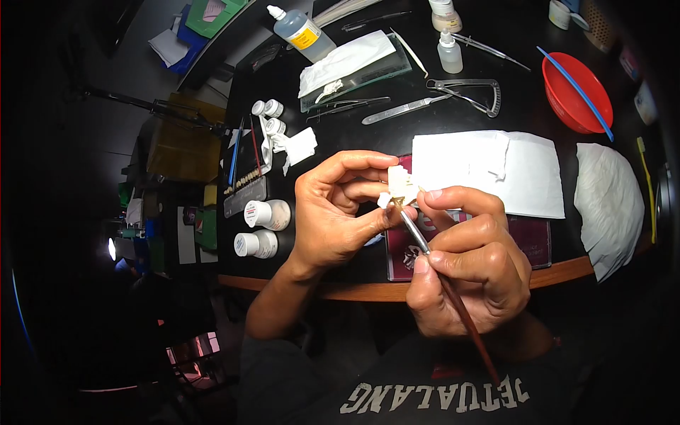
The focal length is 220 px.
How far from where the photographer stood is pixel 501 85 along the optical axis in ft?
0.590

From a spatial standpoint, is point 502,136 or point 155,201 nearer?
point 502,136

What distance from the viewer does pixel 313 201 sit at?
7.43 inches

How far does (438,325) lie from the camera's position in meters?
0.121

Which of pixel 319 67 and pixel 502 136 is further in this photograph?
pixel 319 67

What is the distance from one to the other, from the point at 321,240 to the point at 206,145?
841mm

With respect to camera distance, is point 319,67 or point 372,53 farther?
point 319,67

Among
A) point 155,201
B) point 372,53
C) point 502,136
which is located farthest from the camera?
point 155,201

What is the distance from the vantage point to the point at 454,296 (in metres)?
0.121

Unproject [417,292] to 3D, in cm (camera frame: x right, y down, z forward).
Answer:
(4.7, 4.4, 12.2)

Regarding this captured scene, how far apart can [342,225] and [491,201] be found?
0.118m

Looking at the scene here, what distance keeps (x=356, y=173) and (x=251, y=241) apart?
20.5cm

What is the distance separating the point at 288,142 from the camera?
350 mm

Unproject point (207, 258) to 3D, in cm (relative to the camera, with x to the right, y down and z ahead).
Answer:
(-69.3, 20.1, 97.1)

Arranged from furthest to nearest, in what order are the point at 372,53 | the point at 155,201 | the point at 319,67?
the point at 155,201, the point at 319,67, the point at 372,53

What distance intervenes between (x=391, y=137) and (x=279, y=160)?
20.0cm

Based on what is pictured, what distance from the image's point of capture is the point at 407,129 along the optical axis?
0.825 feet

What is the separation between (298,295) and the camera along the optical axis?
24.6 centimetres

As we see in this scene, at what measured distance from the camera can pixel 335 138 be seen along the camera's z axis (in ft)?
1.012

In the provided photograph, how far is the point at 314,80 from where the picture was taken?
0.327 m

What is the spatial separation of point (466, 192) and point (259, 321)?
0.307 m

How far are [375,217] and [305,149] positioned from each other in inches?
8.24

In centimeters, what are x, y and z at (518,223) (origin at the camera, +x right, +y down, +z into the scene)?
(18.8, 0.3, 17.2)
